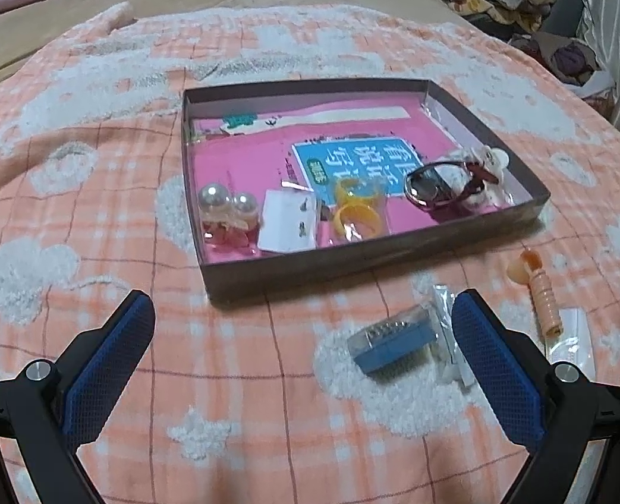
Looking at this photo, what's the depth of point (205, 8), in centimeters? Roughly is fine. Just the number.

68

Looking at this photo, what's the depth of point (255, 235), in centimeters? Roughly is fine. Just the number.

26

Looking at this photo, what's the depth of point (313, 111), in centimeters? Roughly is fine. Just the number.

39

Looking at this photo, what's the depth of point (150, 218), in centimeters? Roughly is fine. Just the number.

27

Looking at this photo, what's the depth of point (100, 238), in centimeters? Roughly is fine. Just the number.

25

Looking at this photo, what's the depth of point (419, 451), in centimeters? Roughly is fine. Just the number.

19

